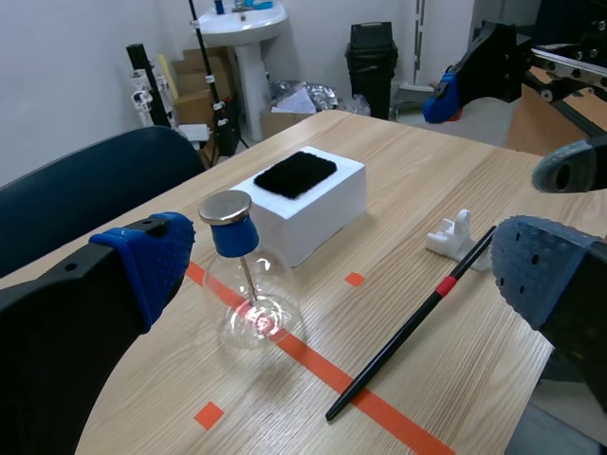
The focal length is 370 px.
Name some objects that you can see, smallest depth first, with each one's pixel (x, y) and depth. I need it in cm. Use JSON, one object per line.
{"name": "clear glass flask", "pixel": [250, 292], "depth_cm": 34.7}
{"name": "white foam block", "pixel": [297, 227], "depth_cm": 45.5}
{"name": "white plastic holder", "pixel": [453, 240], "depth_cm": 45.8}
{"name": "dark blue chair", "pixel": [63, 200], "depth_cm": 62.4}
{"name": "white plastic holder", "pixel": [141, 100], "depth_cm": 176.1}
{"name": "white plastic holder", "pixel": [139, 81], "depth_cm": 176.7}
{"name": "black stick", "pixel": [223, 133], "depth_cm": 216.9}
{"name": "cardboard box", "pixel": [205, 154], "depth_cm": 218.1}
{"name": "white pedestal sink", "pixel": [245, 31], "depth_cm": 220.6}
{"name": "cardboard box", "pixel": [193, 108], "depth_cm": 222.4}
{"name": "black trash bin", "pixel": [372, 54], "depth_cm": 238.9}
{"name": "cardboard box", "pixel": [191, 72], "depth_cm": 249.7}
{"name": "cardboard box", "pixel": [272, 123], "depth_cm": 250.6}

